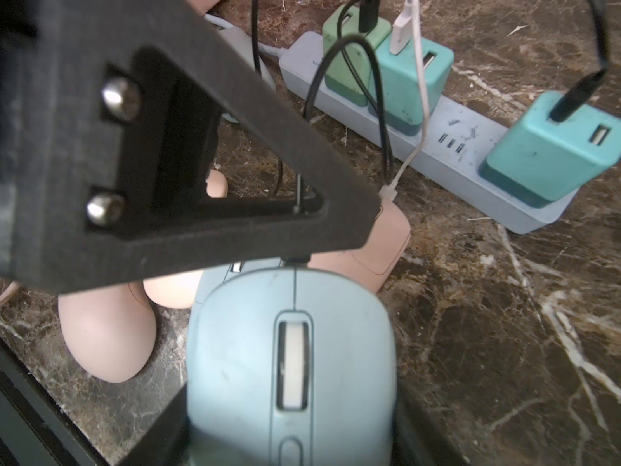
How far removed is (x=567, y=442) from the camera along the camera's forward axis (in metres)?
0.156

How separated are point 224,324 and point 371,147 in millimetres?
194

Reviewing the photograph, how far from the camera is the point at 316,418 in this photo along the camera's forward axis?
6.7 centimetres

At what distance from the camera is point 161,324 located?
0.664ft

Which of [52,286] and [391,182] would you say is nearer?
[52,286]

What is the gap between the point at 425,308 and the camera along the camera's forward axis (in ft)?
0.603

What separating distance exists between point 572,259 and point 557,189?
66 millimetres

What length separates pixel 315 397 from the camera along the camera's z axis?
0.221 ft

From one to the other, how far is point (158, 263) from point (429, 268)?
17.9 centimetres

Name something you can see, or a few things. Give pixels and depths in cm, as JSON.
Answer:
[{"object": "grey-blue power strip", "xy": [456, 132], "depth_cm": 18.8}, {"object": "dark marble table", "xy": [524, 323], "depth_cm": 17.5}, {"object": "pale-blue plastic wireless mouse", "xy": [290, 362], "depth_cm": 6.8}]

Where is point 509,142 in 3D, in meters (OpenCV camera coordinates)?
(0.104, -0.045, 0.146)

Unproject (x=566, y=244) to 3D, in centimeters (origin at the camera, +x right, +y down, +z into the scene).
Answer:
(16.8, 0.7, 18.6)

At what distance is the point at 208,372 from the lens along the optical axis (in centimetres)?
6.8

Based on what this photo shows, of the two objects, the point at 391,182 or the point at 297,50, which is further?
the point at 297,50

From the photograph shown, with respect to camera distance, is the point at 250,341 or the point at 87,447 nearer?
the point at 250,341

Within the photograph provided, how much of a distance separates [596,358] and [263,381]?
20.6 centimetres

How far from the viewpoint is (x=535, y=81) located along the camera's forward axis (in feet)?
0.734

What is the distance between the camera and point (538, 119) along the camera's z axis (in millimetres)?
133
